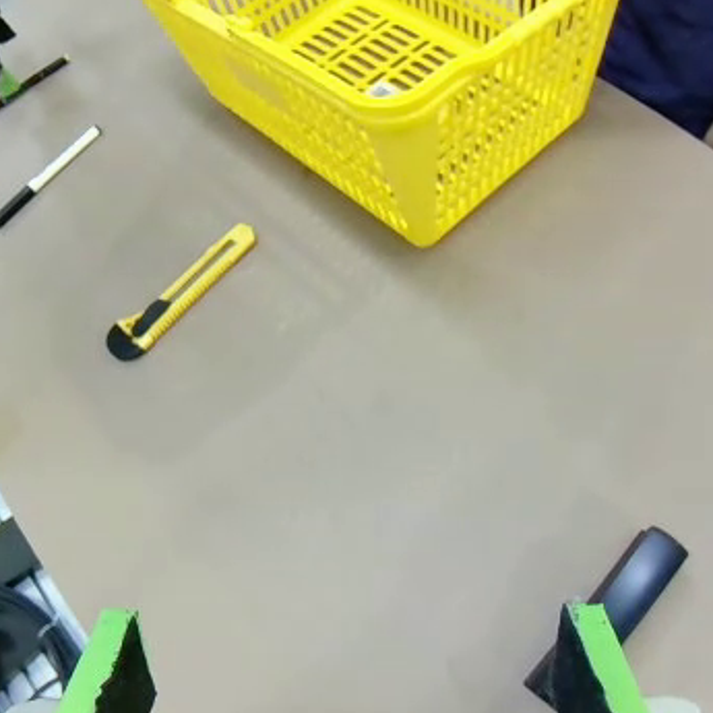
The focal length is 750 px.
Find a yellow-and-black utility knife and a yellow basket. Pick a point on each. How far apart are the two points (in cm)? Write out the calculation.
Yellow-and-black utility knife: pixel (182, 290), depth ≈ 57.0 cm
Yellow basket: pixel (383, 21), depth ≈ 65.8 cm
Difference in the image plane ≈ 31.8 cm
Depth difference = 65.8 - 57.0 = 8.8 cm
Straight-line distance = sqrt(difference in the image plane^2 + depth difference^2) = sqrt(31.8^2 + 8.8^2) = 33.0 cm
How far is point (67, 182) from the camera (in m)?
0.660
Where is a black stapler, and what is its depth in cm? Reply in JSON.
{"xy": [641, 575], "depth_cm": 37.9}
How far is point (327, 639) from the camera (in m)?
0.452
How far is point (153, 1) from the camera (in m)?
0.494
